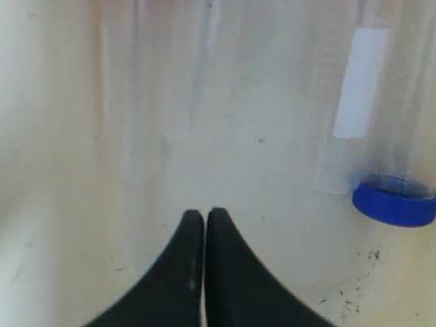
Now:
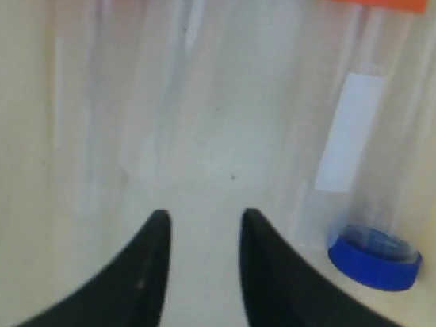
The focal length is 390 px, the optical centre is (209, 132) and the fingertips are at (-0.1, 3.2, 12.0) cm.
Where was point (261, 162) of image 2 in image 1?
[286, 121]
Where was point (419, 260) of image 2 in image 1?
out of view
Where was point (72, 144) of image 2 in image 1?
[119, 120]
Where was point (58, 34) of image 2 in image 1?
[104, 24]
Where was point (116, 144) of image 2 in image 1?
[157, 117]
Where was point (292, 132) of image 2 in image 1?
[310, 91]
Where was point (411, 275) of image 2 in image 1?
[430, 210]
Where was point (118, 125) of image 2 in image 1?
[157, 100]
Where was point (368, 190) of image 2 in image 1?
[383, 134]
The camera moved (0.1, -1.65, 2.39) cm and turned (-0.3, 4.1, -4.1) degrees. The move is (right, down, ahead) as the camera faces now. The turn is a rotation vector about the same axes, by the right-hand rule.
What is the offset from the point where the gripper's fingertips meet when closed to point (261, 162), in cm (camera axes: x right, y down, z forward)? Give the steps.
In image 1: (286, 121)
Lens distortion: small
Corrected for the turn = (286, 121) rotated by (0.3, -4.1, 4.1) degrees = (258, 124)
Shift in y = 124 - 162 = -38 px
Pixels from centre = 124 - 132 = -8 px
Depth = (focal length · move down - pixels from centre · move ahead) / shift = (390 · (-1.65) - (-8) · 2.39) / (-38) = (-643.5 - (-19.12)) / (-38) = -624.38 / (-38) = 16.4 cm
Right of the camera = (x - centre x) · depth / focal length = (261 - 209) · 16.4 / 390 = 2.2 cm
Down from the camera = (y - centre y) · depth / focal length = (162 - 132) · 16.4 / 390 = 1.3 cm
From the fingertips = (right, down, depth) - fingertips = (2.2, 1.3, 16.4) - (-0.1, 3.2, 12.0) = (2.3, -1.9, 4.4) cm
Would closing now pinch that exact spot? no
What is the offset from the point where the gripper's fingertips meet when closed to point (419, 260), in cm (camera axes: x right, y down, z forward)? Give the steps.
In image 1: out of view, so can't triangulate
Depth ≈ 16.6 cm
Right of the camera = (x - centre x) · depth / focal length = (419 - 209) · 16.6 / 390 = 8.9 cm
Down from the camera = (y - centre y) · depth / focal length = (260 - 132) · 16.6 / 390 = 5.4 cm
From the fingertips = (right, down, depth) - fingertips = (8.9, 5.4, 16.6) - (-0.1, 3.2, 12.0) = (9.0, 2.2, 4.6) cm
Would closing now pinch that exact spot? no
